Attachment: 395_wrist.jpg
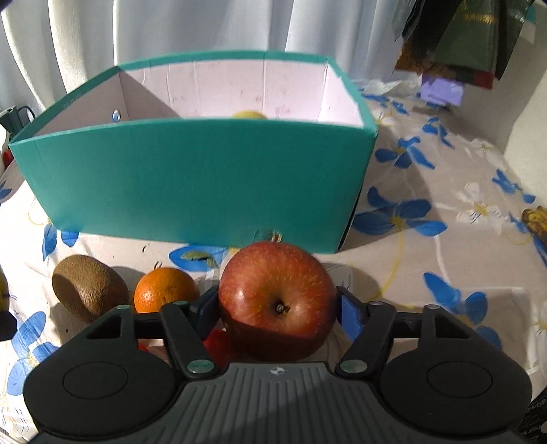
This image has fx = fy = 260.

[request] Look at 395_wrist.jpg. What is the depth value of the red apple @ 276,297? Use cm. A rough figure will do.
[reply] About 11 cm from the camera.
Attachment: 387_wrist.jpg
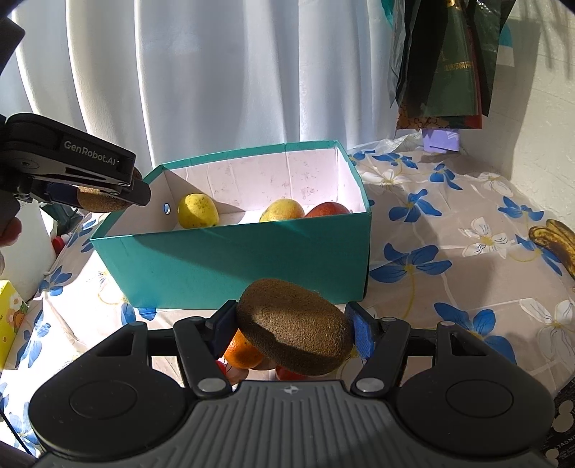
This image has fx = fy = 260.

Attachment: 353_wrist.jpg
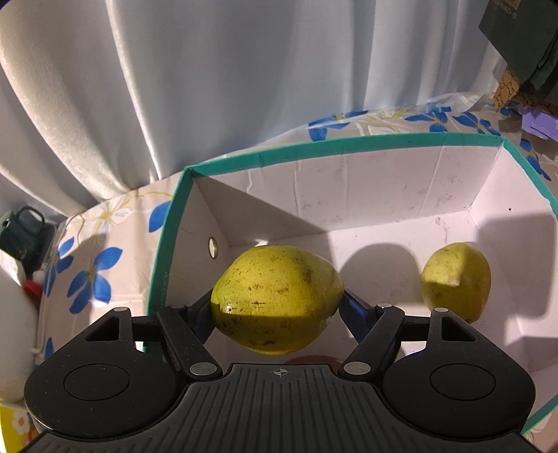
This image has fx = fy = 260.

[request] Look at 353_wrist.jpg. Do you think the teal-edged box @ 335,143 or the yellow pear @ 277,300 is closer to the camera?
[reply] Should be the yellow pear.
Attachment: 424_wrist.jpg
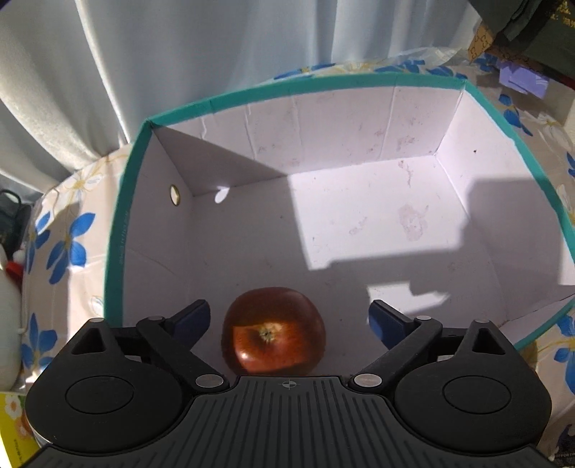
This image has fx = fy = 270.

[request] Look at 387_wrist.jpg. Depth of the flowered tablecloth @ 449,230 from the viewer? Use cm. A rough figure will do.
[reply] I'd estimate 35 cm.
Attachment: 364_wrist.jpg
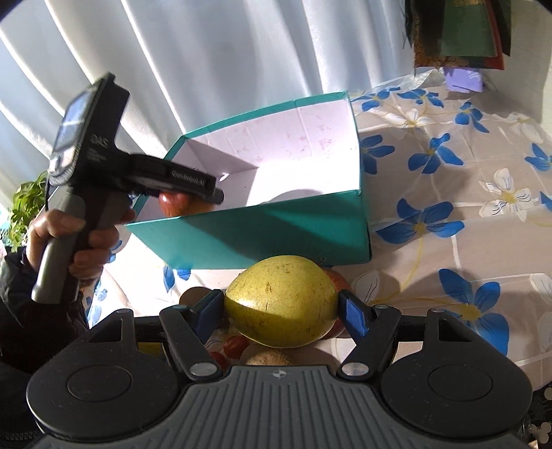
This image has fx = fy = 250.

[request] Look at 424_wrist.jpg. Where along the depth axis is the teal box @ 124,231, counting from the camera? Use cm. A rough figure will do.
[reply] Estimated at 14 cm.
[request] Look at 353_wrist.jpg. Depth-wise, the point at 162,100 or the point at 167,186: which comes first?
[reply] The point at 162,100 is closer.
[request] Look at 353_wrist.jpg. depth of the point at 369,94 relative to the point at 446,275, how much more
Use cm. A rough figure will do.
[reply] 21 cm more distance.
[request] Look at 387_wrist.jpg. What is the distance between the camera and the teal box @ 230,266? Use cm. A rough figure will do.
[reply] I'd estimate 24 cm.
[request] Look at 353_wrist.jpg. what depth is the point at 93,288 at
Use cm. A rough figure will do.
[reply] It's about 26 cm away.
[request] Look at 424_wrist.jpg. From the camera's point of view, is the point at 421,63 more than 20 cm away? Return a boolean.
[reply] True
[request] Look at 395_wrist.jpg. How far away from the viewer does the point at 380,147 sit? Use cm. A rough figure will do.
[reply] That's 32 cm.
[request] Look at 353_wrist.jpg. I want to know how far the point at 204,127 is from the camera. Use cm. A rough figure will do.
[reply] It's roughly 33 cm from the lens.
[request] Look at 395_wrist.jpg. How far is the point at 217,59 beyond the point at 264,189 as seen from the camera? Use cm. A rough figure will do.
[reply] 12 cm more distance.
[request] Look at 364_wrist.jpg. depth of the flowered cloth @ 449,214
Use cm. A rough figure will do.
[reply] Around 26 cm.
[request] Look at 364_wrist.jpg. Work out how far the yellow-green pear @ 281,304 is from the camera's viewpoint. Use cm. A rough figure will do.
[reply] It's 11 cm away.
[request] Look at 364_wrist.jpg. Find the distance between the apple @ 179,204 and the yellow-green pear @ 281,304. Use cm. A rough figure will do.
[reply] Just about 17 cm.
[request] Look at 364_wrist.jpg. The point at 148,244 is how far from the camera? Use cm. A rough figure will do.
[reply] 32 cm or so.
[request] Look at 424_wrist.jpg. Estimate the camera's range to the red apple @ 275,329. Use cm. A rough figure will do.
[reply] The camera is 15 cm from the red apple @ 275,329.
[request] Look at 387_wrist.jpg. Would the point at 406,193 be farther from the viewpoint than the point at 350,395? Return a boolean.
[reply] True
